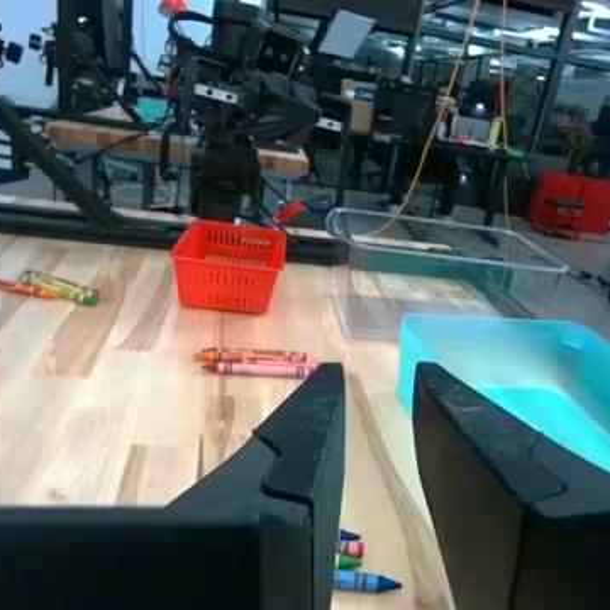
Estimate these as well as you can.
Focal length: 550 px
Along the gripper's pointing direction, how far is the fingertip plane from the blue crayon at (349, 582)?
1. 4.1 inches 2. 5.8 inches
1
